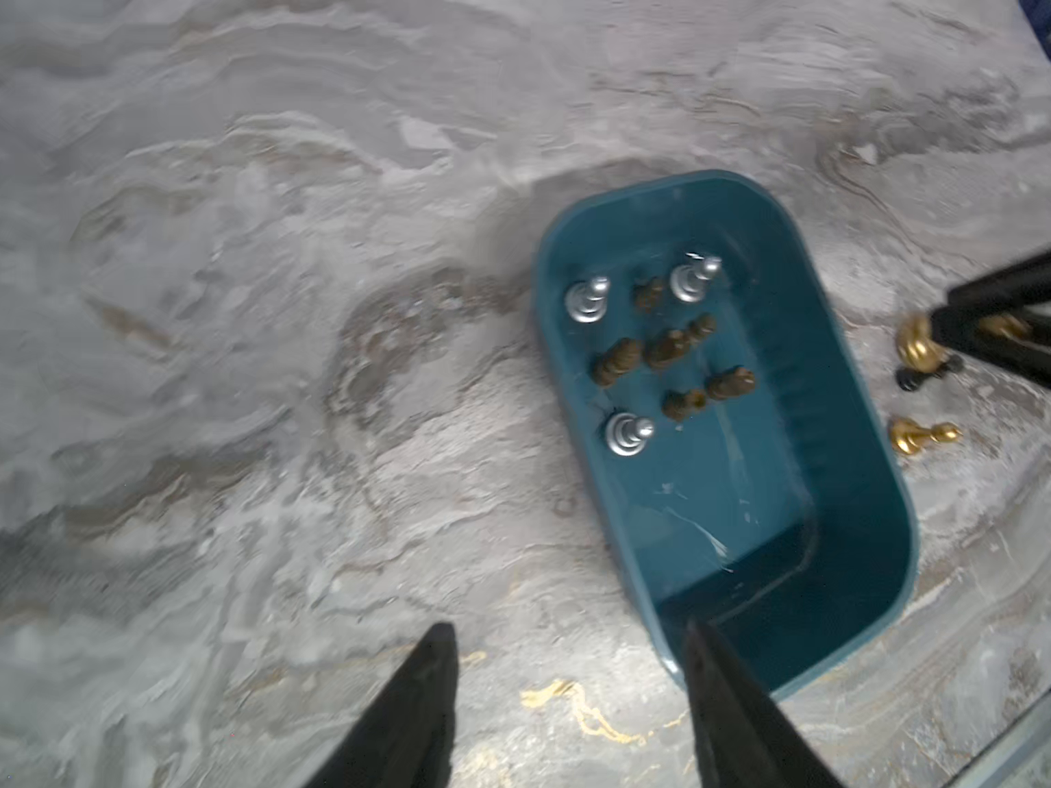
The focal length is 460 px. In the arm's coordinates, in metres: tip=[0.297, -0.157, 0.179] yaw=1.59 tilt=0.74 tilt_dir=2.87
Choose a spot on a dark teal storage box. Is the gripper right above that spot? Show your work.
Dark teal storage box: at (756, 515)
Going straight down, the gripper lands at: (499, 561)
Gap right in the picture ≈ 0.161 m
Gap up in the picture ≈ 0.022 m
Picture right, in the arm's axes = (cos(yaw), sin(yaw)) = (cos(1.59), sin(1.59)) = (-0.019, 1.000)
Picture up, in the arm's axes = (-sin(yaw), cos(yaw)) = (-1.000, -0.019)
Move = gap right * picture right + gap up * picture up = 0.161 * (-0.019, 1.000) + 0.022 * (-1.000, -0.019) = (-0.025, 0.161) m
Goal = tip + move = (0.297, -0.157) + (-0.025, 0.161) = (0.272, 0.004) m
Distance to move = sqrt((-0.025)^2 + 0.161^2) = 0.163 m
Lined up (within 0.02 m)? 0.163 >= 0.02, so no
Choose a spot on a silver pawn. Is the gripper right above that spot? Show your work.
Silver pawn: at (587, 295)
Going straight down, the gripper lands at: (499, 561)
Gap right in the picture ≈ 0.043 m
Gap up in the picture ≈ 0.137 m
Picture right, in the arm's axes = (cos(yaw), sin(yaw)) = (cos(1.59), sin(1.59)) = (-0.019, 1.000)
Picture up, in the arm's axes = (-sin(yaw), cos(yaw)) = (-1.000, -0.019)
Move = gap right * picture right + gap up * picture up = 0.043 * (-0.019, 1.000) + 0.137 * (-1.000, -0.019) = (-0.138, 0.040) m
Goal = tip + move = (0.297, -0.157) + (-0.138, 0.040) = (0.159, -0.117) m
Distance to move = sqrt((-0.138)^2 + 0.040^2) = 0.144 m
Lined up (within 0.02 m)? 0.144 >= 0.02, so no
